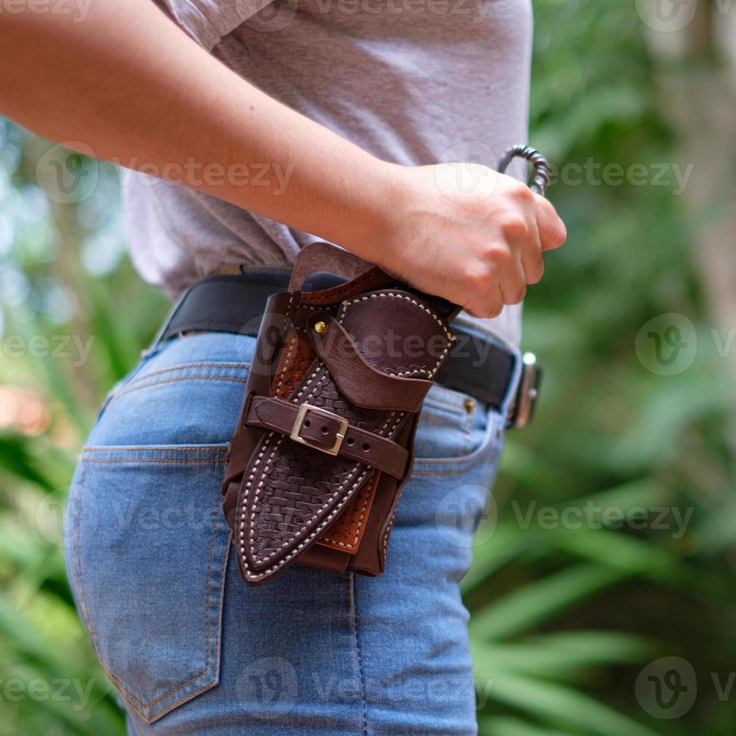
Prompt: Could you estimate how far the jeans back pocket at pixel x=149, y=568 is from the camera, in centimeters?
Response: Looks like 71.8 cm.

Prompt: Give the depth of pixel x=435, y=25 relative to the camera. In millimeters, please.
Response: 798 mm.

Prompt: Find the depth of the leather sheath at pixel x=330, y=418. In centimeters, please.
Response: 70.0 cm, roughly.

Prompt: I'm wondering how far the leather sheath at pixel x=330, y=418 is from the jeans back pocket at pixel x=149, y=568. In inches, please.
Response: Approximately 5.8 in.

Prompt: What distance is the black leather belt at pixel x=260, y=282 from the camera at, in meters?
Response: That's 0.768 m.

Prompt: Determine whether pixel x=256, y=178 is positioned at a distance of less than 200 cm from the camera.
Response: Yes.

